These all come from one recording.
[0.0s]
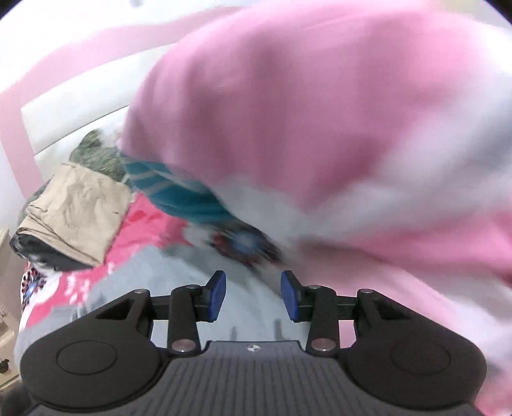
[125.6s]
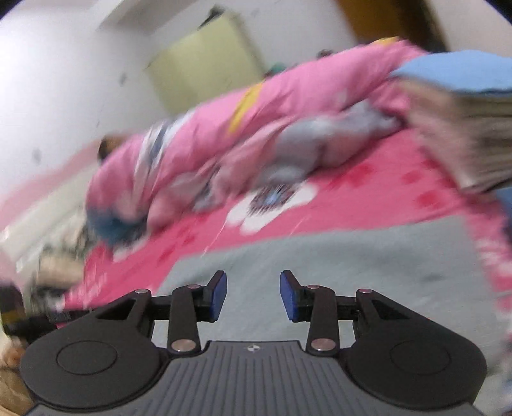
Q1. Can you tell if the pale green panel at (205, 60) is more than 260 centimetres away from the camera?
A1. No.

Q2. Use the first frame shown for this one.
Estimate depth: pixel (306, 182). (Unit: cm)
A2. 12.7

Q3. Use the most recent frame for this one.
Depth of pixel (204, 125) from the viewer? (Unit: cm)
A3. 66.1

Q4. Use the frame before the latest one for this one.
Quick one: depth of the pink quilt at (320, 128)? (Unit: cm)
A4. 10.4

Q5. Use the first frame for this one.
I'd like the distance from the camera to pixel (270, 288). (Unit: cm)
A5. 27.8

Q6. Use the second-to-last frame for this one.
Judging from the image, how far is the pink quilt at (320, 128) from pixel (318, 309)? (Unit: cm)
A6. 7.8

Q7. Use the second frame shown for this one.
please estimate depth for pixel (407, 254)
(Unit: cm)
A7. 20.5

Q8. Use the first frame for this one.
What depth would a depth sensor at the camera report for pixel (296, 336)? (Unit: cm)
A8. 22.3

